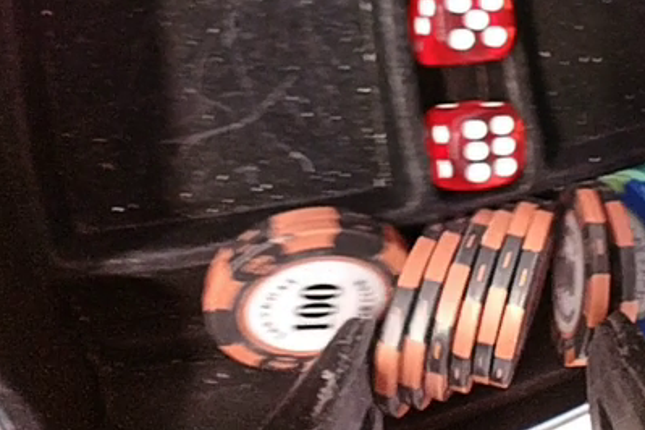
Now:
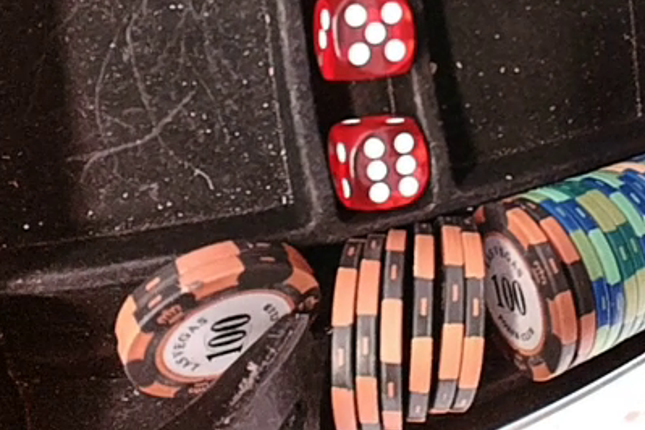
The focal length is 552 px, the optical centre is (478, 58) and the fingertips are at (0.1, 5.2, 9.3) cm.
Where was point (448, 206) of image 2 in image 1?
[541, 186]
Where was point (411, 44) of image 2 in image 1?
[511, 30]
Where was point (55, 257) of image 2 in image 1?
[150, 238]
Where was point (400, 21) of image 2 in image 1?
[501, 9]
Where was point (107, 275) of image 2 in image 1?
[202, 255]
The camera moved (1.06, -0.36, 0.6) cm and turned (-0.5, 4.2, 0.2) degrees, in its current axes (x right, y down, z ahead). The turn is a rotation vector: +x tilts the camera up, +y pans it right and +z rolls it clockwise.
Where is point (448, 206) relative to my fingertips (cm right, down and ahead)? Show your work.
Match in image 1: (541, 186)
Lens distortion: small
With the camera's turn undone = (541, 186) rotated by (0.5, -4.2, -0.2) degrees = (501, 180)
Parallax in x = 501 - 448 = 53 px
Pixels from centre = 501 - 478 = 23 px
Depth = (focal length · move right - pixels from centre · move ahead) / parallax = (552 · 1.06 - 23 · 0.6) / 53 = (585.12 - 13.8) / 53 = 571.32 / 53 = 10.8 cm
Right of the camera = (x - centre x) · depth / focal length = (448 - 478) · 10.8 / 552 = -0.6 cm
Down from the camera = (y - centre y) · depth / focal length = (206 - 58) · 10.8 / 552 = 2.9 cm
From the fingertips = (right, down, depth) - fingertips = (-0.6, 2.9, 10.8) - (0.1, 5.2, 9.3) = (-0.7, -2.3, 1.5) cm
Between the fingers? no
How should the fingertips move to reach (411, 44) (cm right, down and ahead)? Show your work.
Match in image 1: (511, 30)
Lens distortion: small
With the camera's turn undone = (511, 30) rotated by (0.5, -4.2, -0.2) degrees = (470, 25)
Parallax in x = 470 - 411 = 59 px
Pixels from centre = 470 - 478 = -8 px
Depth = (focal length · move right - pixels from centre · move ahead) / parallax = (552 · 1.06 - (-8) · 0.6) / 59 = (585.12 - (-4.8)) / 59 = 589.92 / 59 = 10.0 cm
Right of the camera = (x - centre x) · depth / focal length = (411 - 478) · 10.0 / 552 = -1.2 cm
Down from the camera = (y - centre y) · depth / focal length = (44 - 58) · 10.0 / 552 = -0.3 cm
From the fingertips = (right, down, depth) - fingertips = (-1.2, -0.3, 10.0) - (0.1, 5.2, 9.3) = (-1.3, -5.5, 0.7) cm
Between the fingers? no
